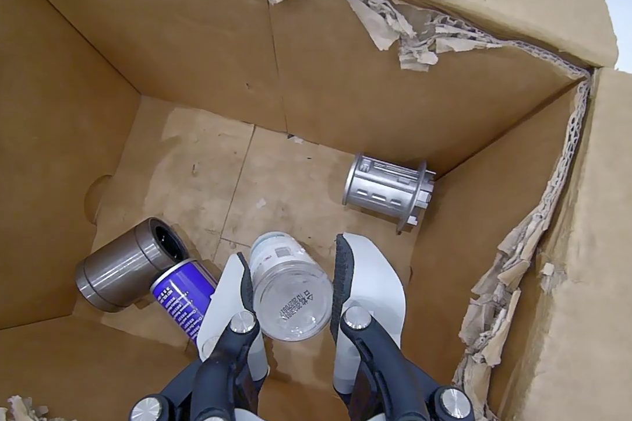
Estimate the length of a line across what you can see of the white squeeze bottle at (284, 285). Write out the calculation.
True span ≈ 2.9 cm
Opposite edges: (254, 290), (329, 280)
Span in pixels = √((329 - 254)² + (290 - 280)²) = 76 px
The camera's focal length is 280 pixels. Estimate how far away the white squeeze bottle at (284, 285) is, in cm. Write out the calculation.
Depth = focal length × true span / span in pixels = 280 × 2.9 / 76 = 10.7 cm
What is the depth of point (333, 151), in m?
0.258
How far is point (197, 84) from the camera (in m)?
0.215
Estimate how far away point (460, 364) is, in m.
0.123
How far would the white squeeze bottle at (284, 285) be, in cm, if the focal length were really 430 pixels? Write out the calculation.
Depth = focal length × true span / span in pixels = 430 × 2.9 / 76 = 16.4 cm
